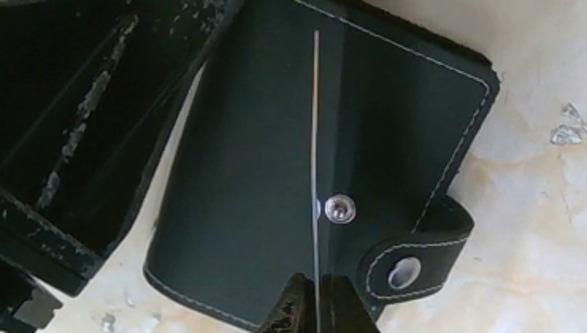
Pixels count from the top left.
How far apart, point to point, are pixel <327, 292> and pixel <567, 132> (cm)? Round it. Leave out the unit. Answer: 10
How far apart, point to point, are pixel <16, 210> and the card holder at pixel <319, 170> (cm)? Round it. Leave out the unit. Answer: 9
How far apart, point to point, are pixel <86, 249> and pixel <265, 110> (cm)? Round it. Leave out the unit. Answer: 7
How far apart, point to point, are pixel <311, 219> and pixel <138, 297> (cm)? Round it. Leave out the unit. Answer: 8
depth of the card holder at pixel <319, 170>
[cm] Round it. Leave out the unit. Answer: 19
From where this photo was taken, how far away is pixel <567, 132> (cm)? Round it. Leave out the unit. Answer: 19
